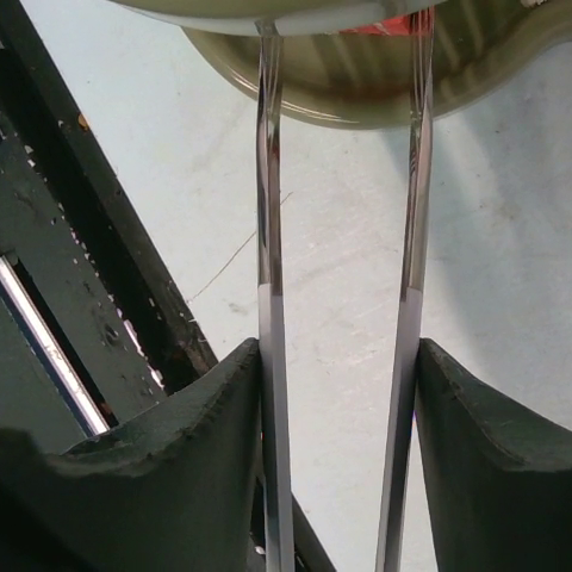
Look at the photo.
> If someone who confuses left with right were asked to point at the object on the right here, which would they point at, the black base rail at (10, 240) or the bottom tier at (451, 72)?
the black base rail
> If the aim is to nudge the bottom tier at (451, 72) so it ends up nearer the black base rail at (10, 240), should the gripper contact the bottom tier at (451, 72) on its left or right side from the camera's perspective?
right
